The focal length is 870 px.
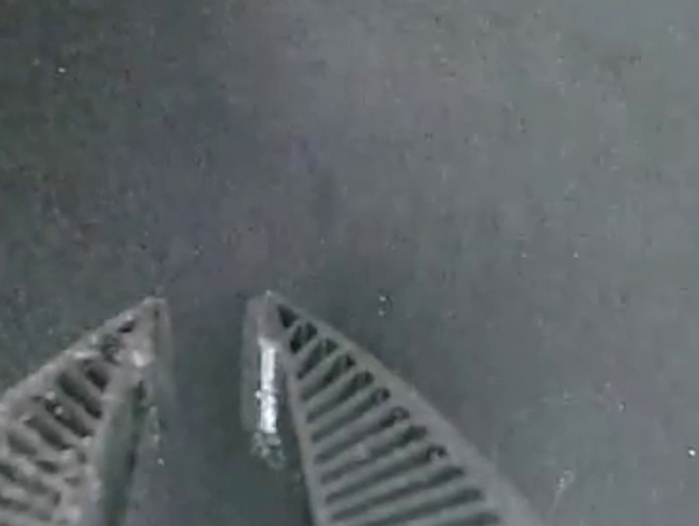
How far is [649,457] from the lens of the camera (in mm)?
238

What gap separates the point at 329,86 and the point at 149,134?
0.05 m

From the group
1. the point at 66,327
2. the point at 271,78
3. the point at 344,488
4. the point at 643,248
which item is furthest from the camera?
the point at 643,248

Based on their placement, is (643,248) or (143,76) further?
(643,248)

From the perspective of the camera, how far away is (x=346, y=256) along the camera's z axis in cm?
20.4

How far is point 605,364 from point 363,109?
3.56 inches

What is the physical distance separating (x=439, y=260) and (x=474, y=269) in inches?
0.40

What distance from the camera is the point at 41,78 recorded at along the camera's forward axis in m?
0.17

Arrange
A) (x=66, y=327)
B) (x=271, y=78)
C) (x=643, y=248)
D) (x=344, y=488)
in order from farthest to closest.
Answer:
1. (x=643, y=248)
2. (x=271, y=78)
3. (x=66, y=327)
4. (x=344, y=488)

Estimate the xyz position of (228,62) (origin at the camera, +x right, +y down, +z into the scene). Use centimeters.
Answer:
(-2.7, -4.6, 19.6)

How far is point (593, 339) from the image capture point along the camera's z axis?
0.23 meters

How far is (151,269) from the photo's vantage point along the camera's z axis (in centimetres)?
18.0

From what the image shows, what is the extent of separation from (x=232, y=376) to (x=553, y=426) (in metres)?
0.09

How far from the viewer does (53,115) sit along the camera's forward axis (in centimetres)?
17.4

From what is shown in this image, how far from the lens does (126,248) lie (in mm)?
178

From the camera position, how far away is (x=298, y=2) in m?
0.21

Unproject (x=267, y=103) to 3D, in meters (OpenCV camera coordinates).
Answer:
(-0.019, -0.037, 0.200)

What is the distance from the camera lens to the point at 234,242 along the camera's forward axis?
0.19 metres

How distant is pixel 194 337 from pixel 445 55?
100 mm

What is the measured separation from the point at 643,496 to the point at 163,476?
127mm

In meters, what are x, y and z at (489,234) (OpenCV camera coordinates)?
(0.035, -0.007, 0.225)

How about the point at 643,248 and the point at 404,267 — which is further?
the point at 643,248
